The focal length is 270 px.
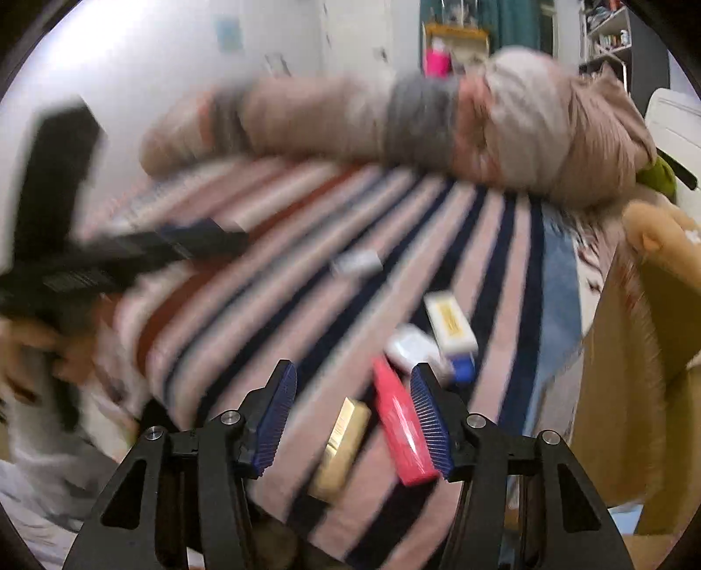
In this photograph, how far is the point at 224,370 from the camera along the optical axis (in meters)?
0.250

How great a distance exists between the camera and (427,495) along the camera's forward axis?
0.167 metres

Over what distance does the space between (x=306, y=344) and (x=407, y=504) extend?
179 mm

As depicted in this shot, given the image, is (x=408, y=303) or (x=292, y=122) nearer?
(x=408, y=303)

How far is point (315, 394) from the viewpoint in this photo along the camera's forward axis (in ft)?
0.764

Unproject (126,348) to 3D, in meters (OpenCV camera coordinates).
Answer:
(-0.322, 0.071, 0.284)

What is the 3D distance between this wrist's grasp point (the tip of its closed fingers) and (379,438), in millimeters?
111

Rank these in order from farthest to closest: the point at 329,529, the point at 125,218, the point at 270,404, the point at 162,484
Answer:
the point at 125,218, the point at 329,529, the point at 270,404, the point at 162,484

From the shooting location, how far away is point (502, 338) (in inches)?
10.18

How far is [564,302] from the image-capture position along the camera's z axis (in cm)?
28.0

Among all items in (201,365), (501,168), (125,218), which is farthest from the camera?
(125,218)

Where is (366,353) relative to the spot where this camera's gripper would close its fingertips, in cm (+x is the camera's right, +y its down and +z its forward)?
(1.4, 1.6, 13.1)

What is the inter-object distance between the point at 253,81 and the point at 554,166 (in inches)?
30.00

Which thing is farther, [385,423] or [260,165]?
[260,165]

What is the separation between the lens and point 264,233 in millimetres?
398

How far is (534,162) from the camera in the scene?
393 millimetres

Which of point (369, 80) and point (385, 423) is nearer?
point (385, 423)

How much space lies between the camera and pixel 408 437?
180mm

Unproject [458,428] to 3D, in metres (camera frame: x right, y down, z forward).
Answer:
(0.034, 0.041, 0.074)

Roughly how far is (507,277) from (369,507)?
0.314m

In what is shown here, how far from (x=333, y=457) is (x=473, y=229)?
375 millimetres

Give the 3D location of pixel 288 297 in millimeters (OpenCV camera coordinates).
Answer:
(-73, -2, 310)

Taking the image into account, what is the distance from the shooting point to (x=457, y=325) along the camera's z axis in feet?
0.802

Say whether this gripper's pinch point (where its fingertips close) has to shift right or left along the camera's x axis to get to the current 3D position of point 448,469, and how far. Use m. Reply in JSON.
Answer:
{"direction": "right", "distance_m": 0.027}

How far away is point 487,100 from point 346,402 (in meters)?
0.578

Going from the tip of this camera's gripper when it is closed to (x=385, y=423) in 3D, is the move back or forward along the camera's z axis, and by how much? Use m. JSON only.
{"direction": "forward", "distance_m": 0.071}

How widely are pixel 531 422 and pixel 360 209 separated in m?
0.393
